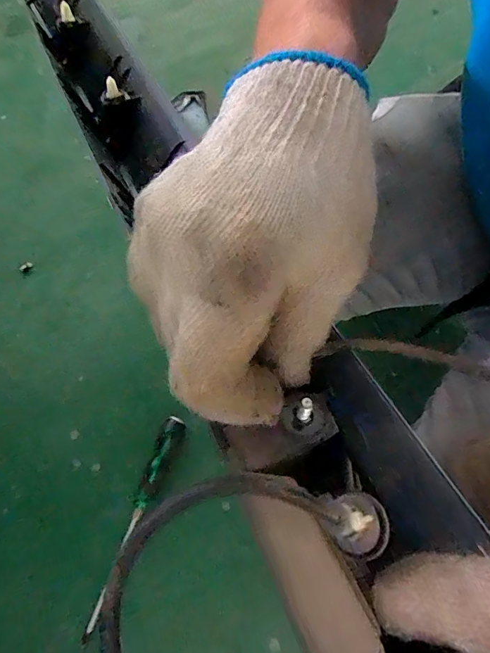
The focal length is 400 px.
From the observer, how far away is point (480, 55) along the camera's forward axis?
0.213 metres

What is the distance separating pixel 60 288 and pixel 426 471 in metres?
0.602

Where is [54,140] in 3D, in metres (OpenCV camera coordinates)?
(-0.381, -0.373, 0.758)

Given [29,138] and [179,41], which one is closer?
[29,138]

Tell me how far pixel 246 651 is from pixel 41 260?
0.611 meters

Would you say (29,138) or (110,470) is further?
(29,138)

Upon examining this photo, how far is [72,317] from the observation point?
0.618 meters

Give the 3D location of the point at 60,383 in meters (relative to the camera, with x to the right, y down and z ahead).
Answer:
(-0.275, 0.082, 0.586)

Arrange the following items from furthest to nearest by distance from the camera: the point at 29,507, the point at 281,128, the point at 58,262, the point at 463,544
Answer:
the point at 58,262 → the point at 29,507 → the point at 463,544 → the point at 281,128

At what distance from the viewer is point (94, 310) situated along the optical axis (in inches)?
24.75

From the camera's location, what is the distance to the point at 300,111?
0.134m

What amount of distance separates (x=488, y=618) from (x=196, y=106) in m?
0.771

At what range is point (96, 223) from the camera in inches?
27.24

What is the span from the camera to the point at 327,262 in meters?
0.143

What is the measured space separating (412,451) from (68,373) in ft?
1.735

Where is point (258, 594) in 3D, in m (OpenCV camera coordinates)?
(0.014, 0.315, 0.500)

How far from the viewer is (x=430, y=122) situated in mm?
333

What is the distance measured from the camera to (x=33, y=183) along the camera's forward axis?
702 millimetres

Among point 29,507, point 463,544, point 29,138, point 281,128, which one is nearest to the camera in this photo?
point 281,128

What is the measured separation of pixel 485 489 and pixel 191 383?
0.131 metres

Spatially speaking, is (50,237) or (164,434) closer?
(164,434)

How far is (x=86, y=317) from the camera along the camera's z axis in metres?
0.623

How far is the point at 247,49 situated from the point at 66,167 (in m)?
0.513
